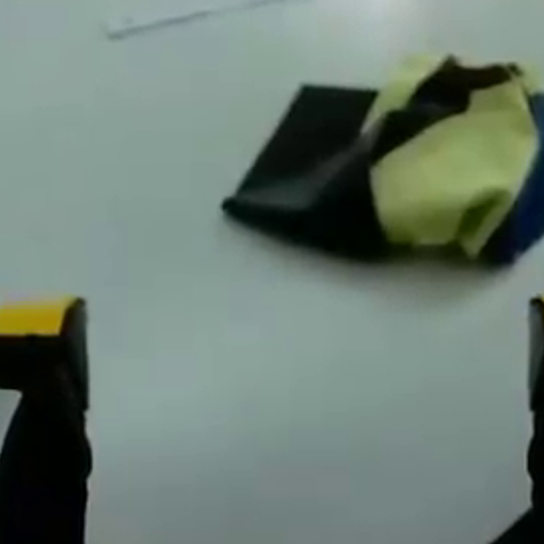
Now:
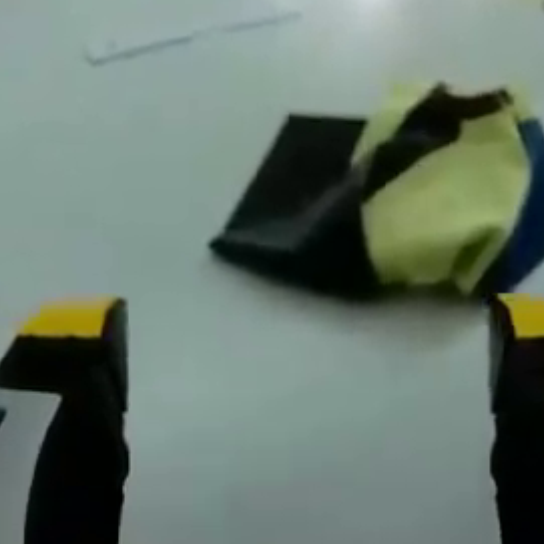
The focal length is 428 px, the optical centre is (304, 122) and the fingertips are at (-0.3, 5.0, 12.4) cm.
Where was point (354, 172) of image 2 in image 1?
[363, 140]
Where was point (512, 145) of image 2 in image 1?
[520, 115]
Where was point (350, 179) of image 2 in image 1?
[358, 146]
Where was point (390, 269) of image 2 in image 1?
[396, 230]
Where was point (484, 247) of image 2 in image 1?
[490, 210]
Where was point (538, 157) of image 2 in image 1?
out of view
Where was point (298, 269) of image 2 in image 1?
[308, 230]
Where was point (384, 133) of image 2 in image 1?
[395, 102]
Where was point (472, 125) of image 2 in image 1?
[481, 95]
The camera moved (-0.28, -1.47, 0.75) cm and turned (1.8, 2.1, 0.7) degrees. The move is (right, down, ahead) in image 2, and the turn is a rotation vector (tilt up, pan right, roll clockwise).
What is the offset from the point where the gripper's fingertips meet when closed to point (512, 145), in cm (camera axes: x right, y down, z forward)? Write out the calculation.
Same point in image 1: (520, 115)
Lens distortion: too large to triangulate
Depth by eye ≈ 27.7 cm
Right of the camera ≈ 14.7 cm
Down from the camera ≈ 1.6 cm
Offset = (right, down, depth) − fingertips = (14.7, 1.6, 27.7) − (-0.3, 5.0, 12.4) = (15.0, -3.4, 15.3) cm
Would the fingertips close on that exact spot? no
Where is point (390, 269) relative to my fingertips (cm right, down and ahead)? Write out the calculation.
Same point in image 1: (396, 230)
Lens distortion: too large to triangulate
Depth by eye ≈ 22.2 cm
Right of the camera ≈ 4.7 cm
Down from the camera ≈ 8.1 cm
Offset = (right, down, depth) − fingertips = (4.7, 8.1, 22.2) − (-0.3, 5.0, 12.4) = (5.0, 3.1, 9.8) cm
Would the fingertips close on that exact spot? no
